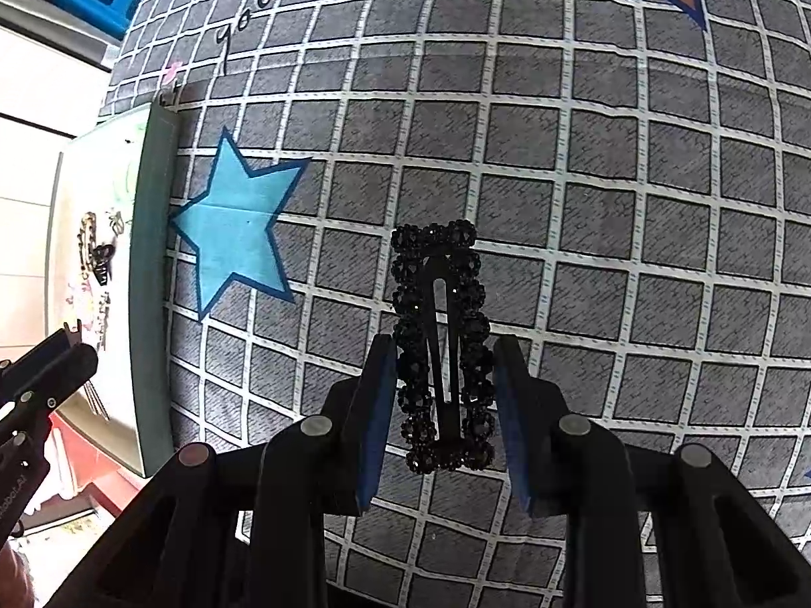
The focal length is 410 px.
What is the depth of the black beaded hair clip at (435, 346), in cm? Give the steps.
True size ≈ 2.5 cm
Edge pixels: (399, 349), (485, 344)
Size in pixels = √((485 - 399)² + (349 - 344)²) = 86 px
Depth = focal length · true size / size in pixels = 410 · 2.5 / 86 = 11.9 cm
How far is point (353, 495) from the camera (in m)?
0.066
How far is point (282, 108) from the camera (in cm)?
24.4
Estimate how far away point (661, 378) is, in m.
0.176
